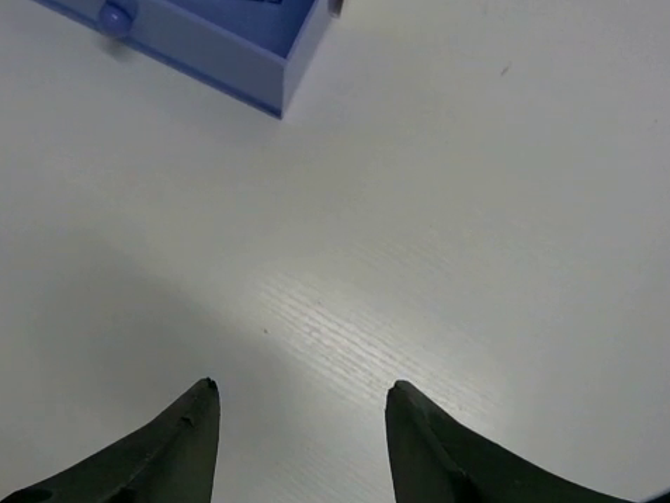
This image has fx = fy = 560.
Query: Determine the axial distance between the fingertips and the pulled-out periwinkle drawer near <207, 44>. Use a full sentence.
Result: Looking down the gripper's axis, the fingertips are behind the pulled-out periwinkle drawer near <207, 44> by 241 millimeters.
Query: Is the pulled-out periwinkle drawer near <207, 44> left or right of the gripper, and by how much? Use a full sentence.
Result: Laterally, the pulled-out periwinkle drawer near <207, 44> lies away from the gripper tips by 56 millimeters to the left.
